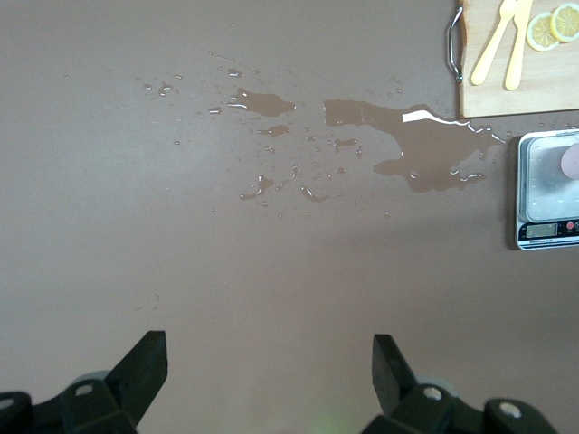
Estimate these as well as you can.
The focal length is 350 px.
closer to viewer the spot at pixel <139, 412> vs the spilled puddle near <426, 148>	The spot at pixel <139, 412>.
the spot at pixel <108, 241> distance from viewpoint	62.1 cm.
depth at the spot at pixel <203, 319>	65.0 cm.
the spot at pixel <127, 149> depth (from camera)	59.4 cm.
the spot at pixel <162, 241> distance from lens	62.3 cm.
